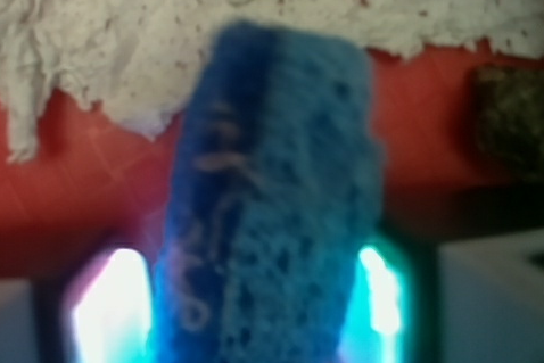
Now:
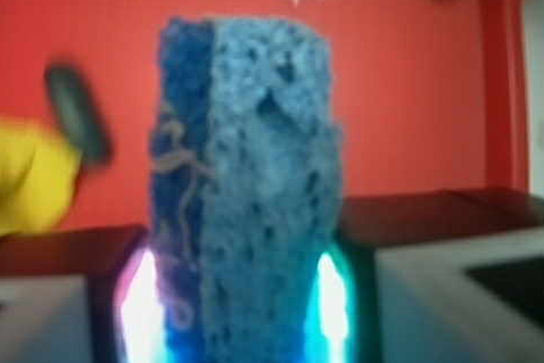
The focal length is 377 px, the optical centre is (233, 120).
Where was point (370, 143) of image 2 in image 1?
out of view
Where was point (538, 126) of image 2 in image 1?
out of view
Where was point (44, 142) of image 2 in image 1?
out of view
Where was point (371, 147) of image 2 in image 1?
out of view
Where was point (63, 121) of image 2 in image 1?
out of view
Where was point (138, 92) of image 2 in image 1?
out of view
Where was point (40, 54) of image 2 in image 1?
out of view
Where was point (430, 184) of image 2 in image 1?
out of view
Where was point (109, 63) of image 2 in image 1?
out of view
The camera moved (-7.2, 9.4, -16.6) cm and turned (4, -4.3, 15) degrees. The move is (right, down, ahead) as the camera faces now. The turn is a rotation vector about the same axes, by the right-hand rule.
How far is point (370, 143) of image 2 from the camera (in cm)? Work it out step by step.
In image 1: out of view, so can't triangulate
Estimated depth ≈ 22.7 cm
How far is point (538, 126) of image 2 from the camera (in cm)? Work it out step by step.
In image 1: out of view, so can't triangulate
Estimated depth ≈ 22.5 cm
